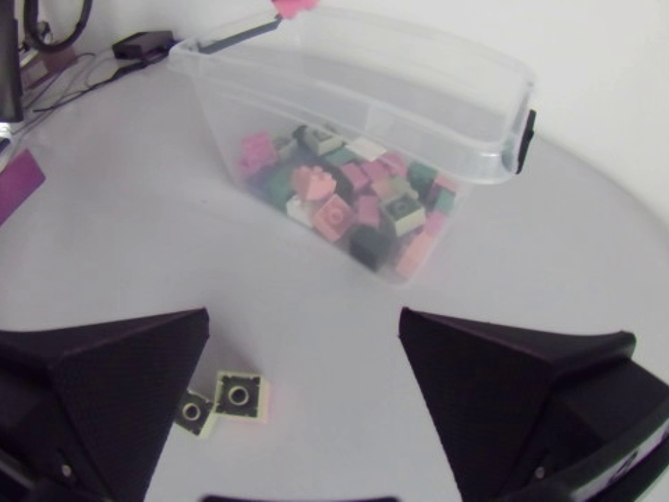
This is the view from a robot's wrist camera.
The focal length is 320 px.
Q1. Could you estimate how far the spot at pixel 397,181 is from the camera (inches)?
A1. Approximately 7.4 in.

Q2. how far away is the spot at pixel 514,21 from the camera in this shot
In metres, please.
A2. Approximately 0.343 m.

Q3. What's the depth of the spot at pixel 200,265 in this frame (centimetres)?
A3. Approximately 29.4 cm.

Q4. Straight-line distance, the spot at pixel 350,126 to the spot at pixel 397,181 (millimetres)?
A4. Approximately 50 mm.

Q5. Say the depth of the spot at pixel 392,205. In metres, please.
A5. Approximately 0.208 m.

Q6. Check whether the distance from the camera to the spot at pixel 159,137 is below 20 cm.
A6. No.

